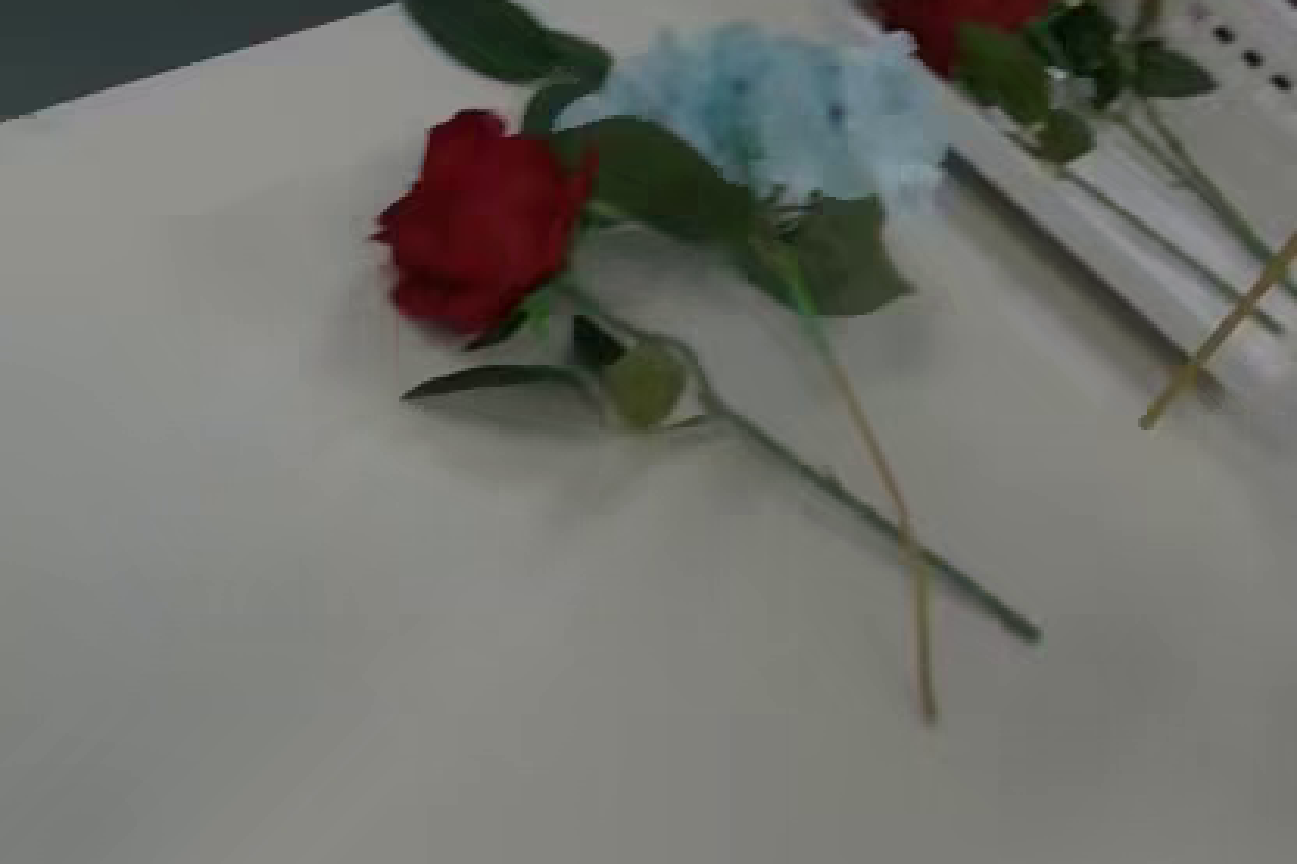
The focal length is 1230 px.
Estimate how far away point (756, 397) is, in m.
0.525
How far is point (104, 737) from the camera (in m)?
0.335
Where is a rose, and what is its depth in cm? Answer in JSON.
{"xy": [481, 219], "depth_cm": 42.7}
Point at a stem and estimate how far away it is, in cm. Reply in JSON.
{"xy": [709, 394], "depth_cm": 50.9}
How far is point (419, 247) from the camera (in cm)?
43.4
